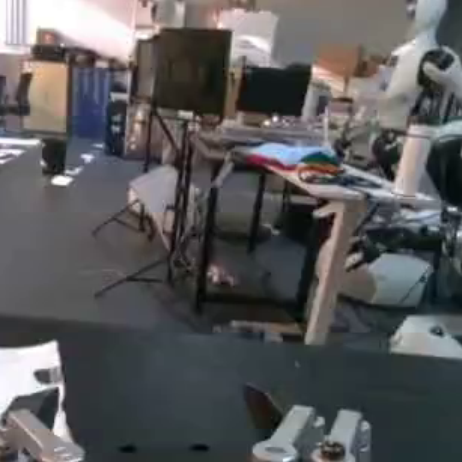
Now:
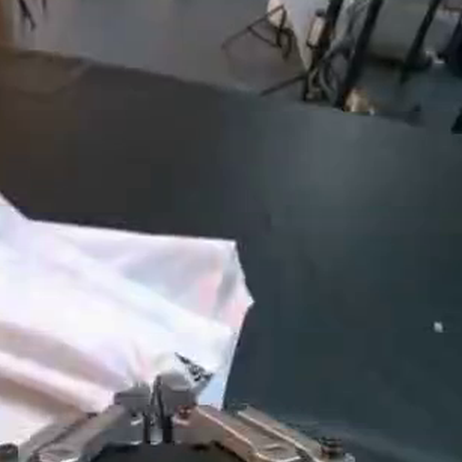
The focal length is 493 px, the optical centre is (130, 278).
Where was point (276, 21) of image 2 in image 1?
[137, 210]
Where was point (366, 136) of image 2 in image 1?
[207, 358]
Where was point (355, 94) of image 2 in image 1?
[214, 266]
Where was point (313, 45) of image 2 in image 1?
[169, 232]
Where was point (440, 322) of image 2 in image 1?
out of view
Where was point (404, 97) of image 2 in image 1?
[254, 265]
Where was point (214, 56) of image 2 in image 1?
[85, 243]
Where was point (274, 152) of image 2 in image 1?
[120, 393]
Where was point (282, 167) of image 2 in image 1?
[128, 411]
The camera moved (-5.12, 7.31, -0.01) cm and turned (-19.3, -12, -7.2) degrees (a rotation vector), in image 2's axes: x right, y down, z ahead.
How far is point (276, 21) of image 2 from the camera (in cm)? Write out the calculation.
Match in image 1: (137, 210)
Lens distortion: small
Corrected for the turn = (137, 210) rotated by (19.3, 12, 7.2) degrees = (271, 29)
Shift in y = 29 - 21 = 8 px, too small to triangulate
Depth: about 322.2 cm
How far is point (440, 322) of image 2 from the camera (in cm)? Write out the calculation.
Match in image 1: out of view, so can't triangulate
Depth: about 31.5 cm
